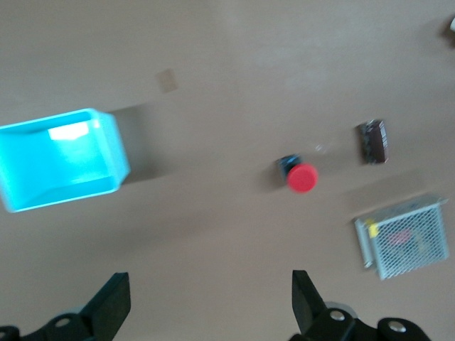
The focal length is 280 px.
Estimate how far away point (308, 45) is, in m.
0.383
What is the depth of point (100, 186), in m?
0.381
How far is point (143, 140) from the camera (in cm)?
40.7
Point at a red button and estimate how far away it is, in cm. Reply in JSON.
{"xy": [302, 177], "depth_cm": 35.0}
